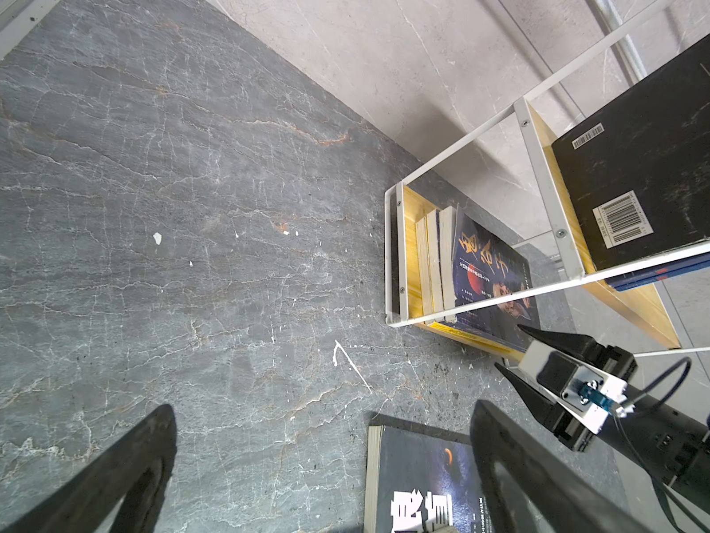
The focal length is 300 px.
Seen from the gripper's frame, the fingertips reach the darker book at (655,161) by moving 25.5 cm to the right, 4.4 cm up and 17.2 cm forward.
The cover at (490,269) sits 37.2 cm from the gripper's fingertips.
